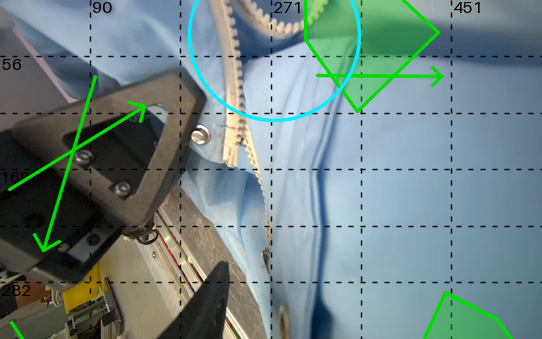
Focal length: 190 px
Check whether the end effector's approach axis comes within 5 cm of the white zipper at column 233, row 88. No.
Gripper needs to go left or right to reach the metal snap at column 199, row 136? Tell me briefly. I'm going with left.
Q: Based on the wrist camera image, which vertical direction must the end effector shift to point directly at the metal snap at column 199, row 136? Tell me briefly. I'd say up.
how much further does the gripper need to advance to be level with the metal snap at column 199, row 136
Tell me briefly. That'd be 2.6 cm.
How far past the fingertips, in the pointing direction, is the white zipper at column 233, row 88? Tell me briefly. The white zipper at column 233, row 88 is 2.1 cm ahead.
